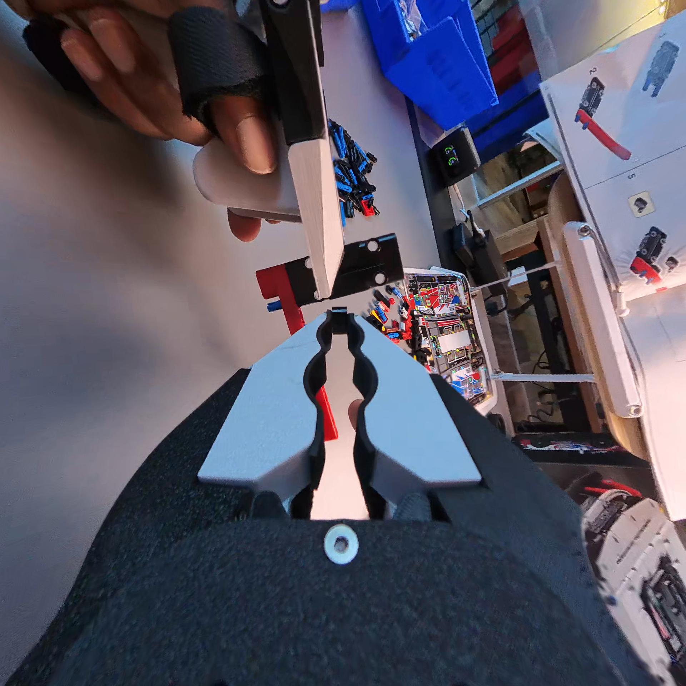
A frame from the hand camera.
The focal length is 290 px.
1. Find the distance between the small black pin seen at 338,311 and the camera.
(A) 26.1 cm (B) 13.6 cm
(B)
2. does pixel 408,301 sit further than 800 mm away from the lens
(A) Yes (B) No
(B)
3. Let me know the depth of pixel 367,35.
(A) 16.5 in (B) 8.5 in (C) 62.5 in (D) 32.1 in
(A)
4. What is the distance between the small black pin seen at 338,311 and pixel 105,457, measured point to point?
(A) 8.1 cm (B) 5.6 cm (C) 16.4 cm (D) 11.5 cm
(D)
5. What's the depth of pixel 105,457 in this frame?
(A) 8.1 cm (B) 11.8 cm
(B)
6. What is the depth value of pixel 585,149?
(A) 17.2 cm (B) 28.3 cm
(B)
